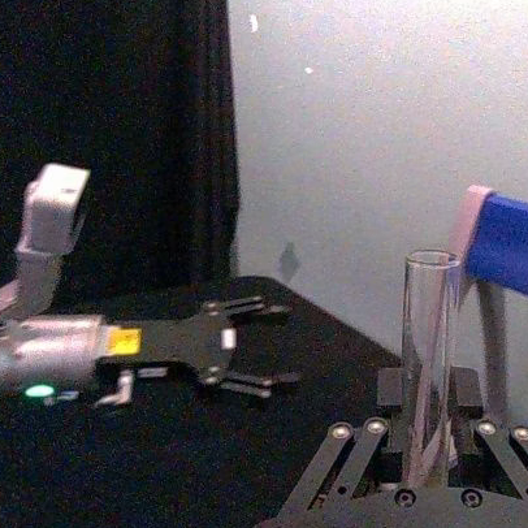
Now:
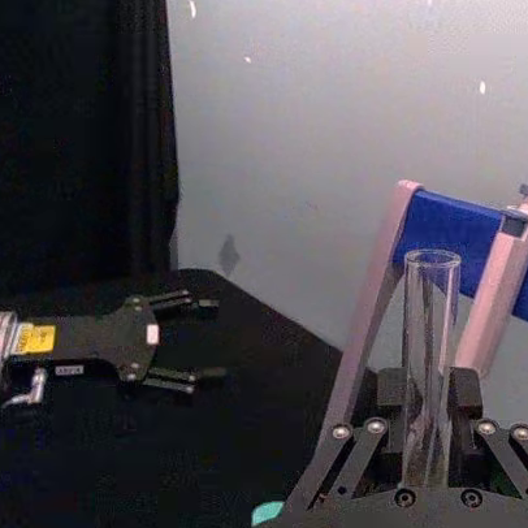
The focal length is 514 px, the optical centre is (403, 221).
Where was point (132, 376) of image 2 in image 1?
[210, 379]
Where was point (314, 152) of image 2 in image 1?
[375, 159]
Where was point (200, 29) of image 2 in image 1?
[262, 40]
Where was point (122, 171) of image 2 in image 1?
[187, 180]
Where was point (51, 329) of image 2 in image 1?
[136, 332]
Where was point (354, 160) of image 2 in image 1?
[416, 166]
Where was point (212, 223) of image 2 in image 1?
[272, 229]
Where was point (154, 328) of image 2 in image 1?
[230, 333]
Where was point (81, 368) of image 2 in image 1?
[163, 371]
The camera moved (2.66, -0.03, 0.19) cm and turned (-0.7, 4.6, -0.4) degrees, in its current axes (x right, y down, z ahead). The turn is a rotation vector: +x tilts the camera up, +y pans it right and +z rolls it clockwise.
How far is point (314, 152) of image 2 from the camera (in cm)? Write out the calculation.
Match in image 1: (375, 159)
Lens distortion: small
With the camera's turn undone = (375, 159) rotated by (0.7, -4.6, 0.4) degrees = (334, 152)
Parallax in x = 334 - 314 = 20 px
Pixels from centre = 334 - 403 = -69 px
Depth = (focal length * move right - pixels from centre * move ahead) / parallax = (514 * 2.66 - (-69) * 0.19) / 20 = (1367.24 - (-13.11)) / 20 = 1380.35 / 20 = 69.0 cm
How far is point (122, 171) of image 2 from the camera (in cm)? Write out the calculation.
Match in image 1: (187, 180)
Lens distortion: small
With the camera's turn undone = (187, 180) rotated by (0.7, -4.6, 0.4) degrees = (137, 170)
Parallax in x = 137 - 122 = 15 px
Pixels from centre = 137 - 403 = -266 px
Depth = (focal length * move right - pixels from centre * move ahead) / parallax = (514 * 2.66 - (-266) * 0.19) / 15 = (1367.24 - (-50.54)) / 15 = 1417.78 / 15 = 94.5 cm
